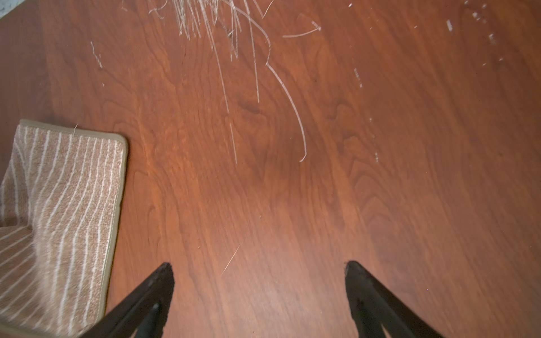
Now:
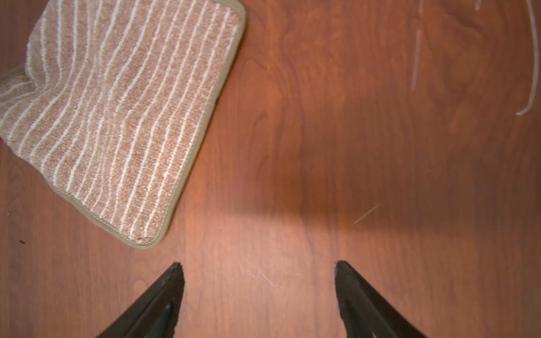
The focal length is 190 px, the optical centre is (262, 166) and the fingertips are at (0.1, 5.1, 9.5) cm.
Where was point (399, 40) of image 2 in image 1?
[221, 133]
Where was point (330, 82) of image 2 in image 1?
[187, 172]
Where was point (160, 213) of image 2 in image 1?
[95, 302]
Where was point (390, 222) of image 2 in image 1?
[247, 261]
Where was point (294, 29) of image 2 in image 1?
[159, 143]
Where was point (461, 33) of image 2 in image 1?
[254, 118]
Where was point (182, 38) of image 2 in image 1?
[92, 168]
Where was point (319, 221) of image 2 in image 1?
[202, 276]
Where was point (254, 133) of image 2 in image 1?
[149, 222]
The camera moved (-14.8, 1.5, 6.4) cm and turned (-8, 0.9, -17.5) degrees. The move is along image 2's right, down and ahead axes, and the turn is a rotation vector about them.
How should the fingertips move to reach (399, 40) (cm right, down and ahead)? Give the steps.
In image 1: (221, 133)
Lens distortion: small
Corrected for the turn = (221, 133) rotated by (8, -0.9, 17.5) degrees = (233, 93)
Shift in x = 233 − 399 = -166 px
Pixels from centre = 233 − 262 = -29 px
Depth = (focal length × move right − pixels from centre × move ahead) / shift = (190 × (-14.8) − (-29) × 6.4) / (-166) = (-2812 − (-185.6)) / (-166) = -2626.4 / (-166) = 15.8 cm
Right of the camera ≈ 11.5 cm
Down from the camera ≈ -9.8 cm
From the fingertips = (right, down, depth) − fingertips = (11.5, -9.8, 15.8) − (0.1, 5.1, 9.5) = (11.4, -14.9, 6.3) cm
Between the fingers? no
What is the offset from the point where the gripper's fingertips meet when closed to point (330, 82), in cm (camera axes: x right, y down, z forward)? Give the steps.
In image 1: (187, 172)
Lens distortion: small
Corrected for the turn = (187, 172) rotated by (8, -0.9, 17.5) degrees = (188, 122)
Shift in x = 188 − 330 = -142 px
Pixels from centre = 188 − 262 = -74 px
Depth = (focal length × move right − pixels from centre × move ahead) / shift = (190 × (-14.8) − (-74) × 6.4) / (-142) = (-2812 − (-473.6)) / (-142) = -2338.4 / (-142) = 16.5 cm
Right of the camera ≈ 6.0 cm
Down from the camera ≈ -6.9 cm
From the fingertips = (right, down, depth) − fingertips = (6.0, -6.9, 16.5) − (0.1, 5.1, 9.5) = (5.9, -12.0, 7.0) cm
Between the fingers? no
